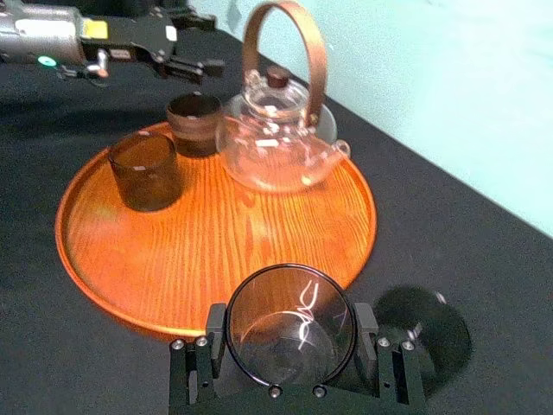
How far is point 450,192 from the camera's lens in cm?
42.0

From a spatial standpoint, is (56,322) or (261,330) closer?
(261,330)

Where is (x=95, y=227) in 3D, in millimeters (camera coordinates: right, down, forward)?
(-184, 15, 341)

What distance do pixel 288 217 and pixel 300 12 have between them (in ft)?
0.642

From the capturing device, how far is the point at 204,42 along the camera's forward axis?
0.762 m

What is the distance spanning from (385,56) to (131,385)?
491mm

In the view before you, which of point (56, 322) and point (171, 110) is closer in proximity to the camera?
point (56, 322)

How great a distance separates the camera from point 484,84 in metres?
0.381

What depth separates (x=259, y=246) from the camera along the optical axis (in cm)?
33.8

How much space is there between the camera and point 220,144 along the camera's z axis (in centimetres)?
39.3

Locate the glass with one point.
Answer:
[289,324]

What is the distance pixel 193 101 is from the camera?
0.446 metres

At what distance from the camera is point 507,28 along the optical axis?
345 mm

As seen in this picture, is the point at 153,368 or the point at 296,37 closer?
the point at 153,368

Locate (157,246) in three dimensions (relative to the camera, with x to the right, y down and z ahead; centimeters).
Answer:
(-11.8, 3.3, 33.1)

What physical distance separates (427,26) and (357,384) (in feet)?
1.348

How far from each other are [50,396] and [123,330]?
6.0cm

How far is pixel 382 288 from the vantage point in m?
0.313
